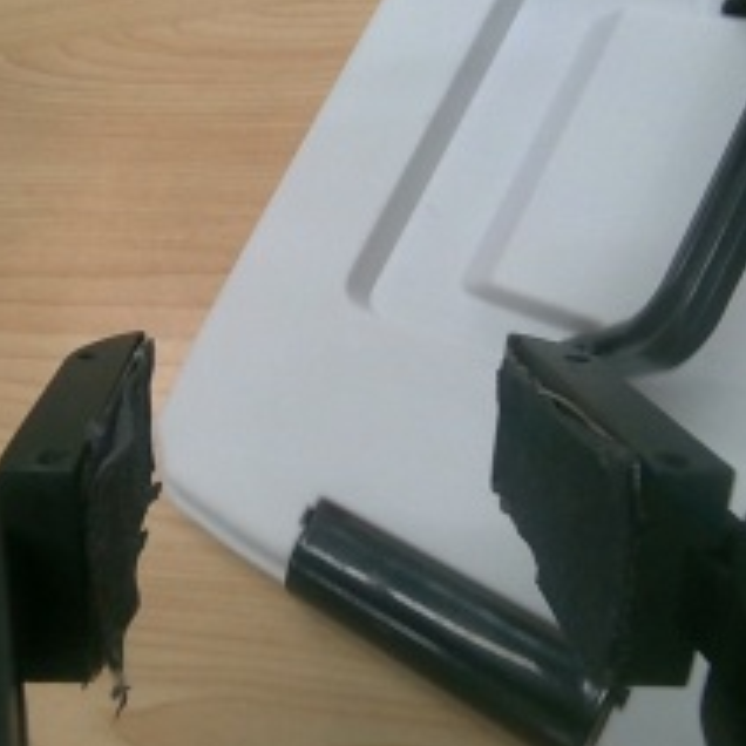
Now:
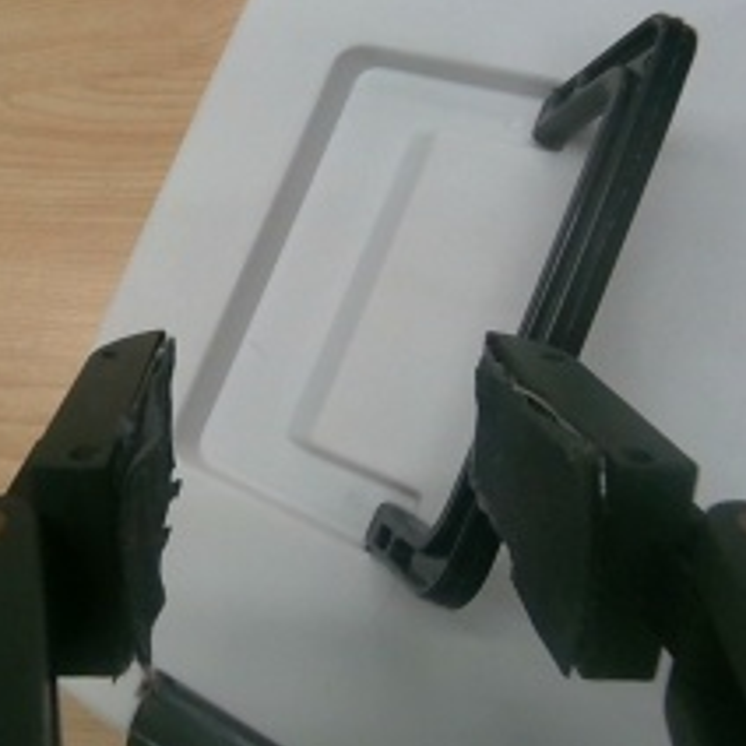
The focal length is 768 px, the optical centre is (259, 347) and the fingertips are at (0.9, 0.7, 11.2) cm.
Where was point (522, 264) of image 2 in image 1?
[713, 123]
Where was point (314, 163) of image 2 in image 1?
[495, 47]
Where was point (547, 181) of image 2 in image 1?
[739, 47]
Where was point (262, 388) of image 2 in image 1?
[436, 246]
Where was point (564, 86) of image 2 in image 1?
out of view
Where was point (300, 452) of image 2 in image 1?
[476, 299]
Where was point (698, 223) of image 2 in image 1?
out of view
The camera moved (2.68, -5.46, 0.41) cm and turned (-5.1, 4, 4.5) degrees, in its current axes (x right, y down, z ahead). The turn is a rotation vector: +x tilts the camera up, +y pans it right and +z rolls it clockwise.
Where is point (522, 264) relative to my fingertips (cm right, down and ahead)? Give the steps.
In image 1: (713, 123)
Lens distortion: small
Corrected for the turn = (713, 123) rotated by (5.1, -4, -4.5) degrees = (635, 24)
Shift in y = 24 − 264 = -240 px
Pixels from centre = 24 − 347 = -323 px
Depth = (focal length × move down − pixels from centre × move ahead) ÷ shift = (768 × (-5.46) − (-323) × 0.41) ÷ (-240) = (-4193.28 − (-132.43)) ÷ (-240) = -4060.85 ÷ (-240) = 16.9 cm
Right of the camera = (x − centre x) × depth ÷ focal length = (522 − 259) × 16.9 ÷ 768 = 5.8 cm
Down from the camera = (y − centre y) × depth ÷ focal length = (264 − 347) × 16.9 ÷ 768 = -1.8 cm
From the fingertips = (right, down, depth) − fingertips = (5.8, -1.8, 16.9) − (0.9, 0.7, 11.2) = (4.9, -2.5, 5.7) cm
Between the fingers? no
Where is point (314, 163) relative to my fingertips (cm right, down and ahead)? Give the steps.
In image 1: (495, 47)
Lens distortion: small
Corrected for the turn = (495, 47) rotated by (5.1, -4, -4.5) degrees = (418, -45)
Shift in y = -45 − 163 = -208 px
Pixels from centre = -45 − 347 = -392 px
Depth = (focal length × move down − pixels from centre × move ahead) ÷ shift = (768 × (-5.46) − (-392) × 0.41) ÷ (-208) = (-4193.28 − (-160.72)) ÷ (-208) = -4032.56 ÷ (-208) = 19.4 cm
Right of the camera = (x − centre x) × depth ÷ focal length = (314 − 259) × 19.4 ÷ 768 = 1.4 cm
Down from the camera = (y − centre y) × depth ÷ focal length = (163 − 347) × 19.4 ÷ 768 = -4.6 cm
From the fingertips = (right, down, depth) − fingertips = (1.4, -4.6, 19.4) − (0.9, 0.7, 11.2) = (0.5, -5.3, 8.2) cm
Between the fingers? no
